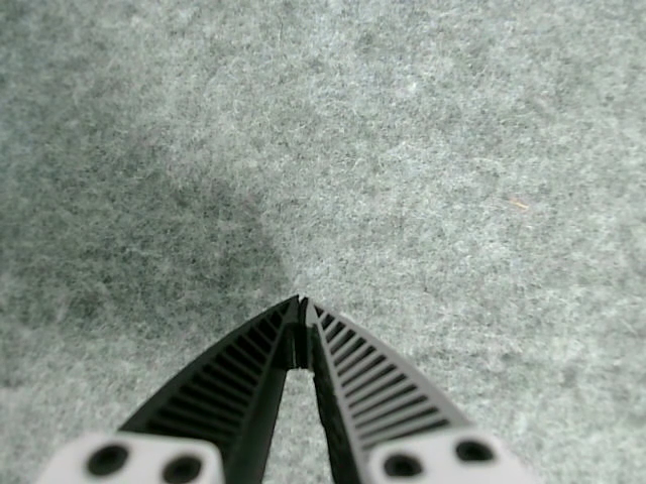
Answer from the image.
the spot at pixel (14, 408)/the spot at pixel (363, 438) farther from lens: The spot at pixel (14, 408).
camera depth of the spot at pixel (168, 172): 13.6 centimeters.
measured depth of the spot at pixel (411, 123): 13.9 centimeters.
